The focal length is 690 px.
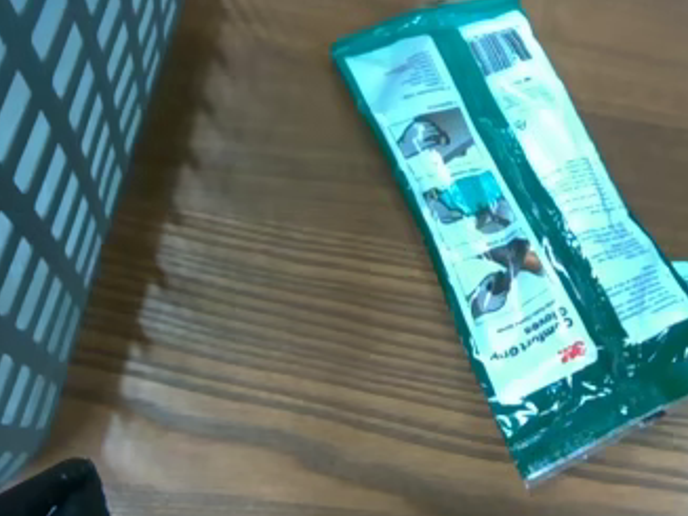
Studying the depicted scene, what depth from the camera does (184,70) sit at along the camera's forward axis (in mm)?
440

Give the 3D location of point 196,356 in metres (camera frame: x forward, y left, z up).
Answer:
(0.380, 0.077, -0.053)

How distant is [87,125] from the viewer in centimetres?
30.8

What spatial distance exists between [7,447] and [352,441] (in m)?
0.158

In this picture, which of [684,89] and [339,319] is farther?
[684,89]

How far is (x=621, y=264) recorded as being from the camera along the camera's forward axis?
37.4cm

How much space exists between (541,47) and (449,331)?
203 mm

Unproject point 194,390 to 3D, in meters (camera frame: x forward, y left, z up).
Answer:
(0.374, 0.077, -0.070)

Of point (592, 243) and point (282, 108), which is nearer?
point (592, 243)

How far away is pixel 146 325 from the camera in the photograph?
385mm

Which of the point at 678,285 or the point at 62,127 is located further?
the point at 678,285

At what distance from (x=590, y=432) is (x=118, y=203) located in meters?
0.286

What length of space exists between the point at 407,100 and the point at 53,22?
0.225 metres

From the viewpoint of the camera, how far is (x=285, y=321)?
0.388 meters

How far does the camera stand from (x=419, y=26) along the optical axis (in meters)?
0.446

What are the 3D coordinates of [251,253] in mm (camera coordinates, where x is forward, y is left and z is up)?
(401, 51, 2)

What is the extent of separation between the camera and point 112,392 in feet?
1.223

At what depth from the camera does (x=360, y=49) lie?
440 mm

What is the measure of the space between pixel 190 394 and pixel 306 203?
126 millimetres

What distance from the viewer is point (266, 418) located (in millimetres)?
370

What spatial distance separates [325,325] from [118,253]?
4.73 inches

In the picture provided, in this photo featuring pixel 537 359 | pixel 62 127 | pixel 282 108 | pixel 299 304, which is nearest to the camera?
pixel 62 127

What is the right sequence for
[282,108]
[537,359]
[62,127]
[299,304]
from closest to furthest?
[62,127] → [537,359] → [299,304] → [282,108]
